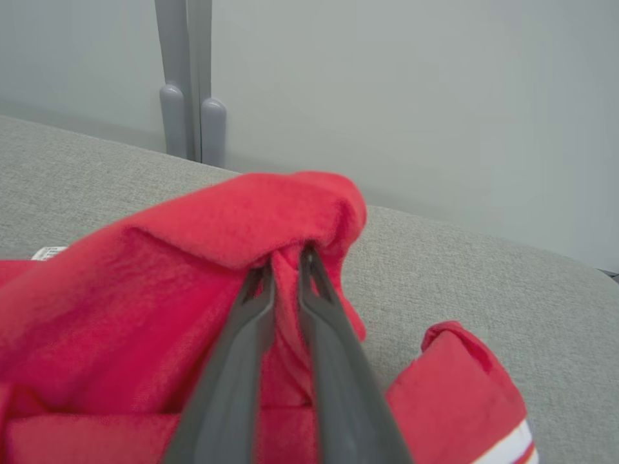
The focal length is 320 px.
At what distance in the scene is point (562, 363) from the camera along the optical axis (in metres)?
0.25

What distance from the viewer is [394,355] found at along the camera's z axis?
20.6 cm

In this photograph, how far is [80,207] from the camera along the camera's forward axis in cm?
19.7

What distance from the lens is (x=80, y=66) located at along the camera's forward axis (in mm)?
458

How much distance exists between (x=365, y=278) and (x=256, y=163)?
412 millimetres

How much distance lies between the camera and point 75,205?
19.7cm

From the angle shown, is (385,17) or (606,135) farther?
(606,135)

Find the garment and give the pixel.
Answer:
(222, 225)

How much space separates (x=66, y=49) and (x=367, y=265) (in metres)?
0.55

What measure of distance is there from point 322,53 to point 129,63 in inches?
11.52

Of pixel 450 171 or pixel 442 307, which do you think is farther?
pixel 450 171

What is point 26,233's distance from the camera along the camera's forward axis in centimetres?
17.4

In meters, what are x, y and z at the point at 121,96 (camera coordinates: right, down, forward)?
(-0.314, -0.229, 0.498)

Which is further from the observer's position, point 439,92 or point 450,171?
point 450,171

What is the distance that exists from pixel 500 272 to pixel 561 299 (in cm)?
6.0

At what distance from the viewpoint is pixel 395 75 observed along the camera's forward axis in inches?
17.21

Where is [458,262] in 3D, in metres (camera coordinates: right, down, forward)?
(0.122, 0.025, 0.276)

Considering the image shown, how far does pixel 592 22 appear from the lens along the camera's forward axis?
371 mm
